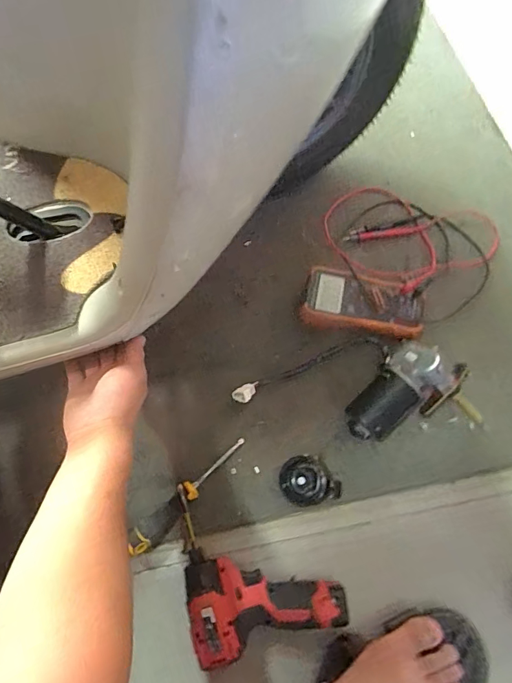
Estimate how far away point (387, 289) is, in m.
0.651
